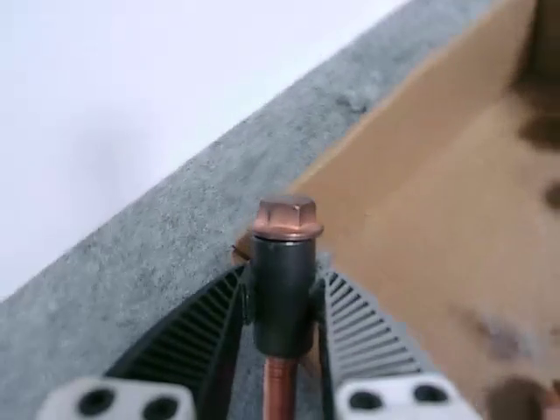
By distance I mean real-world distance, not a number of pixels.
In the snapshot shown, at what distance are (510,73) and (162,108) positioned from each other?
170 mm

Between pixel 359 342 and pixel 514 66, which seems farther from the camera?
pixel 514 66

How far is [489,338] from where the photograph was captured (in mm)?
128

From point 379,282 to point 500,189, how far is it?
0.179 feet

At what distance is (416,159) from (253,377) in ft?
0.355

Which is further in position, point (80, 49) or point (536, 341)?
point (80, 49)

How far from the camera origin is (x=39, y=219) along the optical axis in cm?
22.7

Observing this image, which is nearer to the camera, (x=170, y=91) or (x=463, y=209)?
(x=463, y=209)

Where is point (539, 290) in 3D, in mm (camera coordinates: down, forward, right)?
(26, 127, 83)

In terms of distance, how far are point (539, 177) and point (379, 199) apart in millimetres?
55

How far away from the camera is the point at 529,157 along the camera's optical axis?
143mm

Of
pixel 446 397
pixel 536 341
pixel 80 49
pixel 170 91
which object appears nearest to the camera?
pixel 446 397

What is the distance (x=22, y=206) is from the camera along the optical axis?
0.218 meters

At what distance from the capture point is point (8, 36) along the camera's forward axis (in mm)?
172

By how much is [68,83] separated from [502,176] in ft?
0.652

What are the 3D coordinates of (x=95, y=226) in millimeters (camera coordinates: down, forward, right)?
(10, 245, -114)

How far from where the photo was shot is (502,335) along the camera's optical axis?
0.127 meters

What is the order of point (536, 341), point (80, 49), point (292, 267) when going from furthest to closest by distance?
point (80, 49) > point (536, 341) > point (292, 267)

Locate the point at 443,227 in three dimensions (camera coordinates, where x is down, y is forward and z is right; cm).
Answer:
(0.6, 14.6, 6.0)

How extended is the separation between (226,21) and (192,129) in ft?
0.205

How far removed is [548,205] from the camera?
135mm

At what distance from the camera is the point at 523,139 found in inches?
5.77

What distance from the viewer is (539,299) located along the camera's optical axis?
126 mm
